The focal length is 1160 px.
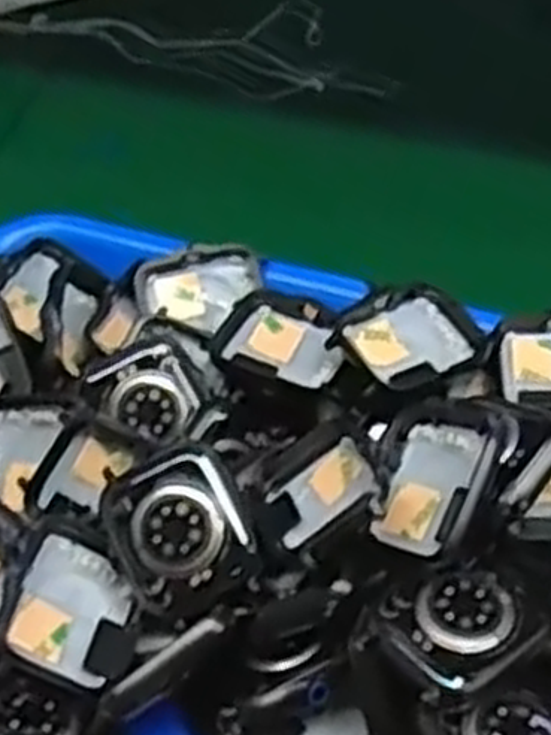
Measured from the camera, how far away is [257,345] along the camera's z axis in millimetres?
382

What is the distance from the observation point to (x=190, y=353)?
0.378 metres

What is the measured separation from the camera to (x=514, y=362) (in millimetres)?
373

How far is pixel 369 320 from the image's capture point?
14.66 inches

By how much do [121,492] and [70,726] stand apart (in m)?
0.063

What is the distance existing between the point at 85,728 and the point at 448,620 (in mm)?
98

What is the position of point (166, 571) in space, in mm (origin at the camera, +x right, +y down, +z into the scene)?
(-29, 55, 317)

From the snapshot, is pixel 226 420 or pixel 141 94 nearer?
pixel 226 420

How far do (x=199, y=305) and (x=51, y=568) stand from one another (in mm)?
113

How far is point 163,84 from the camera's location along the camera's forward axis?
0.581 metres

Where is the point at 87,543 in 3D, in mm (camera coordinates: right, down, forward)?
(-53, 49, 331)

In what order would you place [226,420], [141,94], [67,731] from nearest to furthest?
1. [67,731]
2. [226,420]
3. [141,94]

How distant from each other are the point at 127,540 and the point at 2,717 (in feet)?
0.179

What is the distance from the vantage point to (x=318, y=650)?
12.54 inches

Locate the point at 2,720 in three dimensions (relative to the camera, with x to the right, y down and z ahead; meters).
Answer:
(-0.070, 0.090, 0.304)

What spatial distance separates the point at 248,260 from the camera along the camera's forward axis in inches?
15.79

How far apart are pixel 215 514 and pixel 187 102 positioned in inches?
12.92

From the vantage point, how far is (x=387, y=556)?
1.037ft

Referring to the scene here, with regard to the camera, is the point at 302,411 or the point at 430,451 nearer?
the point at 430,451

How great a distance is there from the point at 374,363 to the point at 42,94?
0.286 m

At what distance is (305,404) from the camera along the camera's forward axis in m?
0.362

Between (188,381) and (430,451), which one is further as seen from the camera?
(188,381)

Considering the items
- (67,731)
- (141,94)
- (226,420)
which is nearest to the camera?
(67,731)
